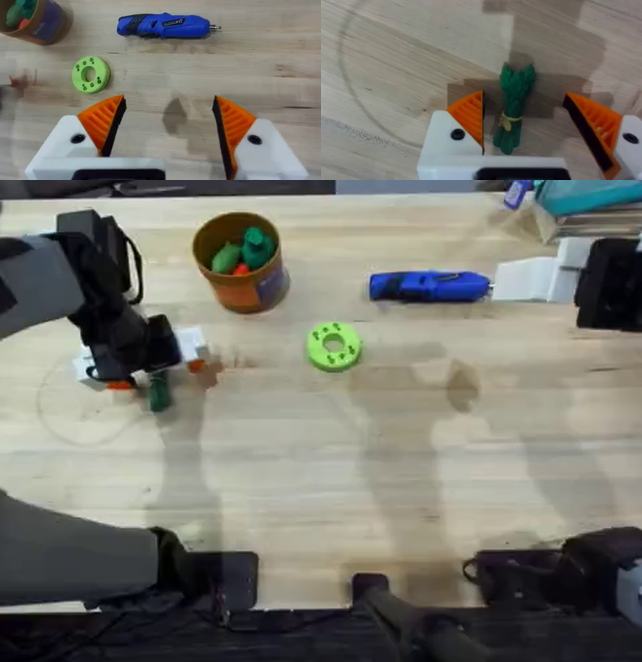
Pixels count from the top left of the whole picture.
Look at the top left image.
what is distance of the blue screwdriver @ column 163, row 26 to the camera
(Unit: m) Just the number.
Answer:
0.385
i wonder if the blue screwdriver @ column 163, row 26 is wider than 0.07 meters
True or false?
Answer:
false
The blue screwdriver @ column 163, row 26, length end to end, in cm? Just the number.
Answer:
22.7
